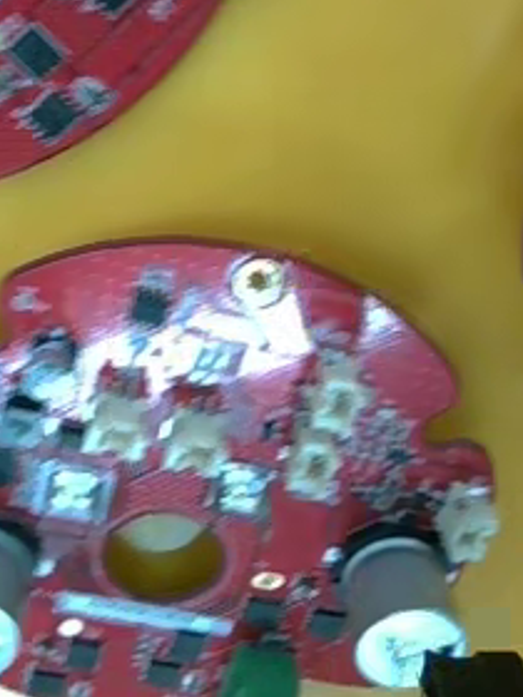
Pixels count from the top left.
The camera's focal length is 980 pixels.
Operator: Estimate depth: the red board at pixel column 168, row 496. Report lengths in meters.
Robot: about 0.148 m
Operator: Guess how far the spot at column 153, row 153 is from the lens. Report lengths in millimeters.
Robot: about 136 mm
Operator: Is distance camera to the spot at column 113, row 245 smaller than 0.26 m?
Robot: yes
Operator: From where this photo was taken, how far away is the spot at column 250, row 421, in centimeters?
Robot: about 14.3 cm
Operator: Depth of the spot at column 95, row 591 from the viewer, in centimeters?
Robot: about 15.5 cm
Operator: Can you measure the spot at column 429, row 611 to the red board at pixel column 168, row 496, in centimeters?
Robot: about 4.0 cm
